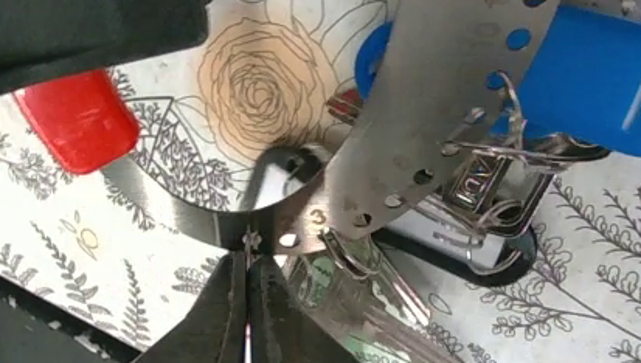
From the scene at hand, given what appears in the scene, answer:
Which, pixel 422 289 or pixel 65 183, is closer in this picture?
pixel 422 289

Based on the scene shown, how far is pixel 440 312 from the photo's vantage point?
174mm

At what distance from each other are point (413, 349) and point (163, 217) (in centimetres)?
8.3

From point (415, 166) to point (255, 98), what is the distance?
5.6 centimetres

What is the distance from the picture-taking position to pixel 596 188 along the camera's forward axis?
14.6 centimetres

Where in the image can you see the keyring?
(453,13)

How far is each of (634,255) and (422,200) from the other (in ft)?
0.160

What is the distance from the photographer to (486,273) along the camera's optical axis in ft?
0.528

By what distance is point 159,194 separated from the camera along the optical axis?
198mm

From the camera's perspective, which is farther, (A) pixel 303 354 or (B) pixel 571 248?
(B) pixel 571 248

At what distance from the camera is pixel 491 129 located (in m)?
0.129

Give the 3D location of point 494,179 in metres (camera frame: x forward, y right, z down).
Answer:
(0.136, 0.034, 0.000)

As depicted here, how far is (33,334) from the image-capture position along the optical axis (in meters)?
0.257

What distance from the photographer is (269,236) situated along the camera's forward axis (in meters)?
0.144

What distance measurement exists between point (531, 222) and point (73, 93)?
0.329 ft

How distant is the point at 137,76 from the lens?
18.6cm

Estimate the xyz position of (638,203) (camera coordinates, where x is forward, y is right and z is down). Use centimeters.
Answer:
(14.4, 6.5, 0.5)

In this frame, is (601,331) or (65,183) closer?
(601,331)
